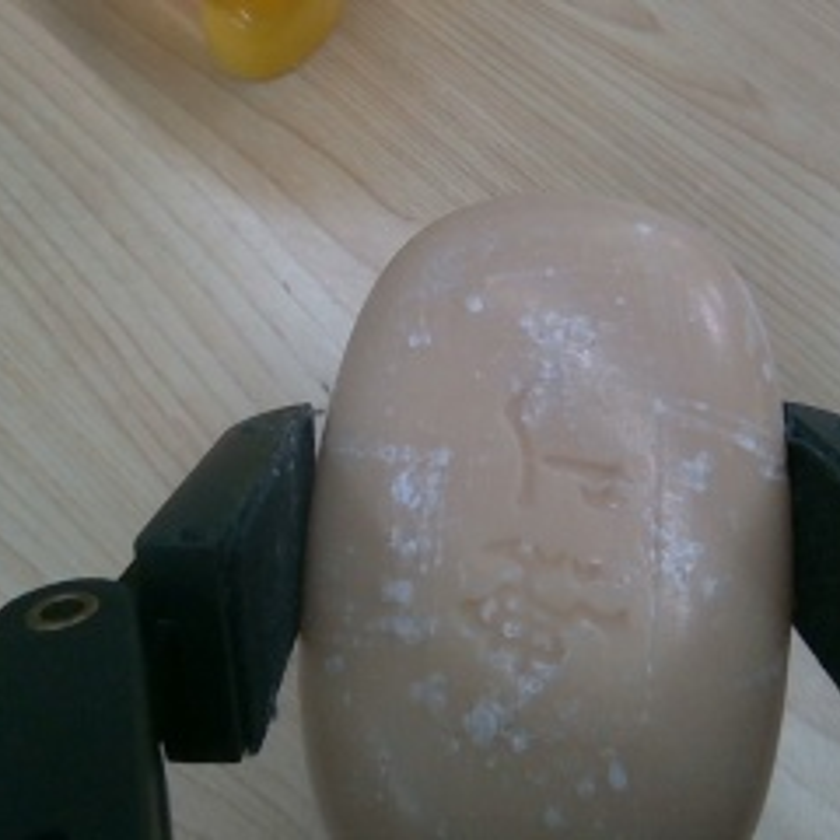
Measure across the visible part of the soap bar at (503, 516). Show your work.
Physical span ≈ 5.0 cm
Opposite edges: (314, 514), (786, 519)
Span in the image = √((786 - 314)² + (519 - 514)²) = 472 px
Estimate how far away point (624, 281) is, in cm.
8.4
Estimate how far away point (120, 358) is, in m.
0.17
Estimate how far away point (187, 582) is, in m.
0.06
